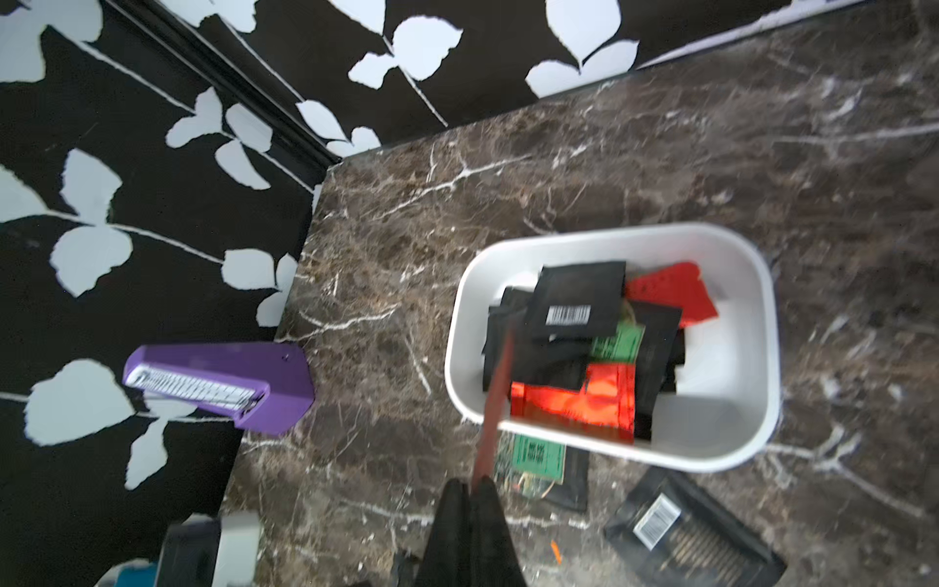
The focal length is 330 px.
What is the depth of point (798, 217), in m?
0.269
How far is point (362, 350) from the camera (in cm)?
47.1
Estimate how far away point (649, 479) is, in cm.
26.4
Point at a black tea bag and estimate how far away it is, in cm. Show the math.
Location: (575, 304)
Opposite edges: (530, 300), (621, 299)
Apparent span = sqrt((621 - 530)**2 + (300 - 299)**2) = 91 px
Actual span ~ 7.8 cm
Depth = focal length * actual span / apparent span = 330 * 7.8 / 91 = 28.3 cm
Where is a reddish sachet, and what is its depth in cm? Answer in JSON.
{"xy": [673, 286], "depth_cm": 27.6}
